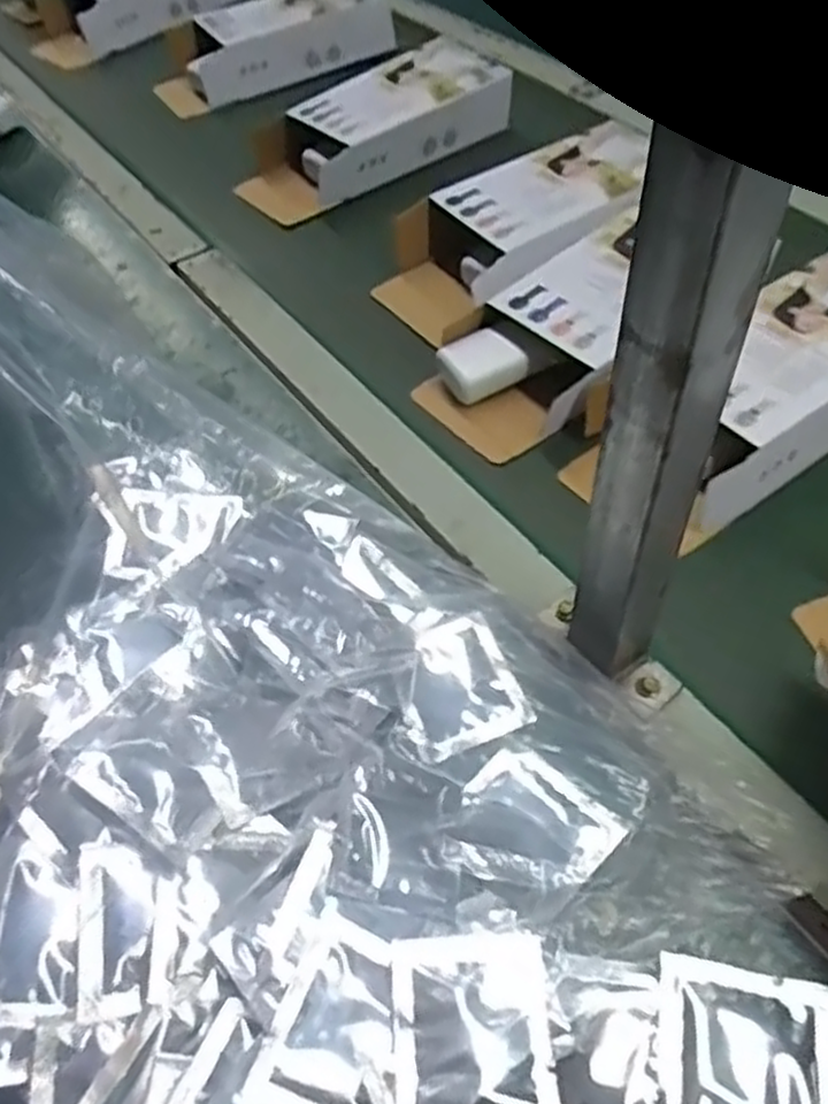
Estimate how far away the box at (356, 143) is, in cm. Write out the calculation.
Endpoints: (234, 192), (506, 67)
Physical size ~ 28.3 cm
Size in pixels = sqrt((506 - 234)**2 + (192 - 67)**2) = 299 px
Focal length ~ 830 px
Distance = focal length * physical size / size in pixels = 830 * 28.3 / 299 = 78.6 cm
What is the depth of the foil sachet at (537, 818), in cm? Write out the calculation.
Endpoints: (465, 784), (589, 877)
Physical size ~ 7.2 cm
Size in pixels = sqrt((589 - 465)**2 + (877 - 784)**2) = 155 px
Distance = focal length * physical size / size in pixels = 830 * 7.2 / 155 = 38.6 cm
